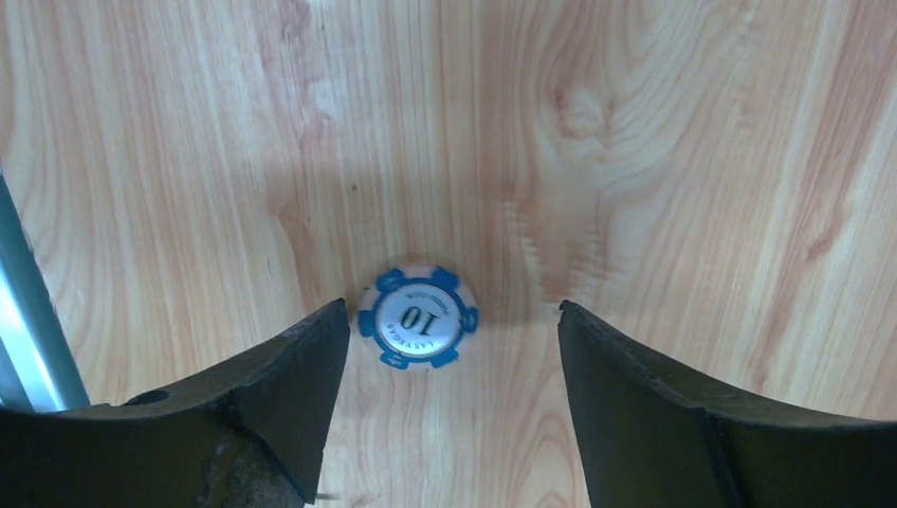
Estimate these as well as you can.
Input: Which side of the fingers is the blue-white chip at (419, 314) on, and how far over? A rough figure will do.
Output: 11 mm left
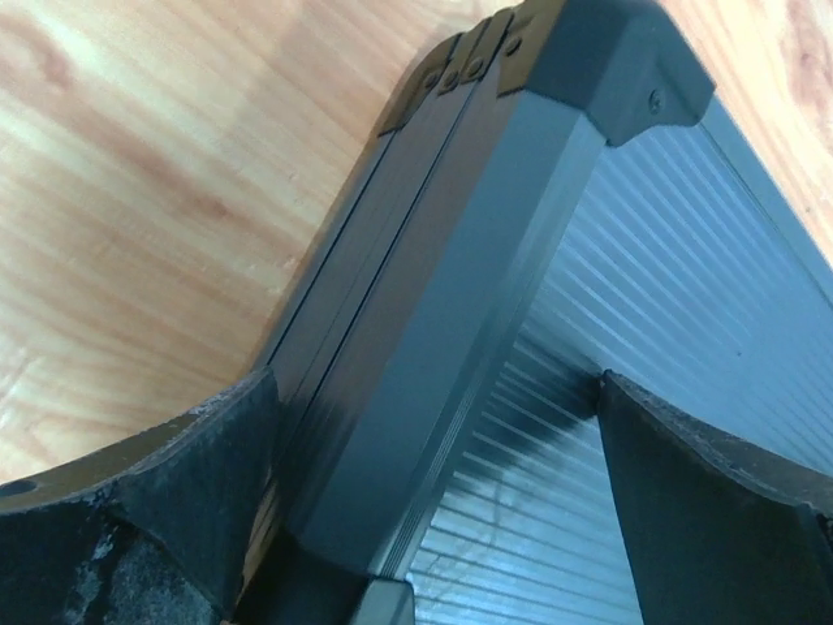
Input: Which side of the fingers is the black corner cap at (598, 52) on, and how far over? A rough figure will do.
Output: 37 mm right
